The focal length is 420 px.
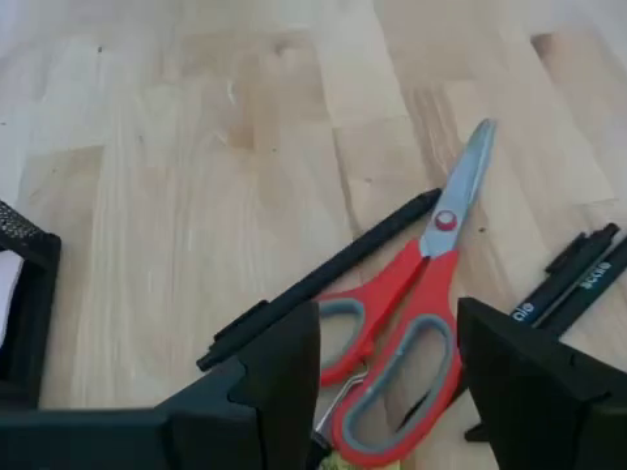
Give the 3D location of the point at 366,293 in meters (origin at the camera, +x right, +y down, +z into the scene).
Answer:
(0.024, 0.026, 0.191)

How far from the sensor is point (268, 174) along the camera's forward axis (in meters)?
0.240

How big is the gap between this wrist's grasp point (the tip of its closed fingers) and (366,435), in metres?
0.086

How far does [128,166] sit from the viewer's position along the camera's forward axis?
259mm

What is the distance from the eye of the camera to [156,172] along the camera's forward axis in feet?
0.828

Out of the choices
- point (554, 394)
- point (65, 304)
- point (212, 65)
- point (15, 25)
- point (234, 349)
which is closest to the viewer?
point (554, 394)

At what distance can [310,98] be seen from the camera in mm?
265

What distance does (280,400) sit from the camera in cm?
6.8

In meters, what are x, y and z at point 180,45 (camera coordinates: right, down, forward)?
(-0.093, -0.135, 0.307)

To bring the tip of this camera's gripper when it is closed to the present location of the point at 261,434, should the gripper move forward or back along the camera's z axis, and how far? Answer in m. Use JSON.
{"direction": "back", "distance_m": 0.048}

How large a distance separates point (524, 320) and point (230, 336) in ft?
0.424

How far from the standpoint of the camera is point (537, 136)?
229mm

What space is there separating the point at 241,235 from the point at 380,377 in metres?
0.102

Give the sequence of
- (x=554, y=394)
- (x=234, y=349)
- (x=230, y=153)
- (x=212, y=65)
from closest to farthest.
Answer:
(x=554, y=394) < (x=234, y=349) < (x=230, y=153) < (x=212, y=65)

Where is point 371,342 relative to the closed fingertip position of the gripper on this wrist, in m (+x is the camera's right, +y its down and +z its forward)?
(0.007, 0.026, 0.072)

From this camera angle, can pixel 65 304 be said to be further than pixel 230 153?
No

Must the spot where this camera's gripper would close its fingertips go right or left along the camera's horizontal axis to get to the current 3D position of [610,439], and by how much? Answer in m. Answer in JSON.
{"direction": "right", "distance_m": 0.019}

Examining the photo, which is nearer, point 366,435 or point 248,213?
point 366,435

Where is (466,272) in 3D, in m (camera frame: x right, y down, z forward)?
(0.073, 0.018, 0.197)

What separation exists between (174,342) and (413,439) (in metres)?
0.114

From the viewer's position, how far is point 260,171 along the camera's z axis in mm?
242

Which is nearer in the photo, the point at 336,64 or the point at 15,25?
the point at 336,64

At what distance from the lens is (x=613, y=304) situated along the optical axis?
7.07 inches

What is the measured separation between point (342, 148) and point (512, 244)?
0.106 m

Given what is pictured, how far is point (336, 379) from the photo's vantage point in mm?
177

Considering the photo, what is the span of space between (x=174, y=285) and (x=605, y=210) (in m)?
0.220

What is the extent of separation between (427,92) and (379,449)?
20.1 centimetres
